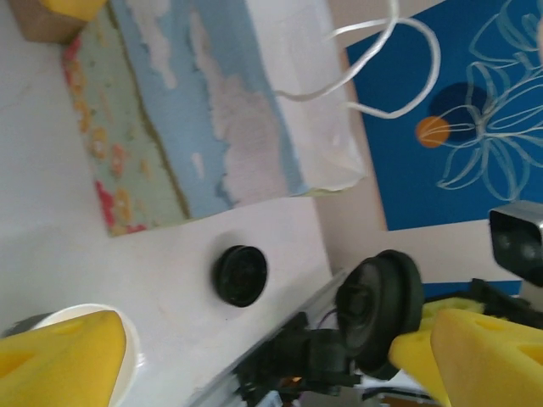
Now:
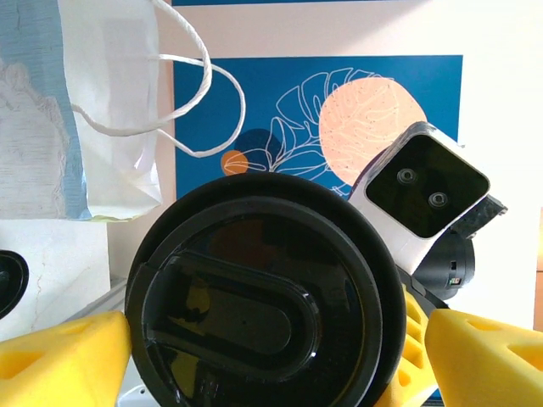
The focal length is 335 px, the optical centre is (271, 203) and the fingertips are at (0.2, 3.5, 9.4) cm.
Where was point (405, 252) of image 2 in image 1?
out of view
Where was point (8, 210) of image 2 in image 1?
[246, 198]
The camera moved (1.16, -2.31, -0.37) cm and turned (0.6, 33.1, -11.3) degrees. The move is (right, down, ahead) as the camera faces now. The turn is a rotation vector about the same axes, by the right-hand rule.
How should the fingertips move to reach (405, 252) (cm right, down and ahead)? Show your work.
In image 1: out of view, so can't triangulate
Depth by eye ≈ 17.1 cm
Right of the camera = (x − centre x) × depth ÷ focal length = (405 − 271) × 17.1 ÷ 335 = 6.8 cm
Down from the camera = (y − centre y) × depth ÷ focal length = (252 − 203) × 17.1 ÷ 335 = 2.5 cm
Offset = (right, down, depth) − fingertips = (6.8, 2.5, 17.1) − (0.2, 3.5, 9.4) = (6.6, -1.0, 7.7) cm
Between the fingers? no
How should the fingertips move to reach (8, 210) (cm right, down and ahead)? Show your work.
In image 1: (246, 198)
Lens distortion: small
Corrected for the turn = (246, 198) rotated by (-0.6, -33.1, 11.3) degrees = (19, 172)
Disparity in y = 172 − 210 = -38 px
Pixels from centre = 172 − 203 = -31 px
Depth = (focal length × move down − pixels from centre × move ahead) ÷ disparity = (335 × (-2.31) − (-31) × (-0.37)) ÷ (-38) = (-773.85 − 11.47) ÷ (-38) = -785.32 ÷ (-38) = 20.7 cm
Right of the camera ≈ -16.5 cm
Down from the camera ≈ 0.5 cm
Offset = (right, down, depth) − fingertips = (-16.5, 0.5, 20.7) − (0.2, 3.5, 9.4) = (-16.7, -3.0, 11.3) cm
Between the fingers? no
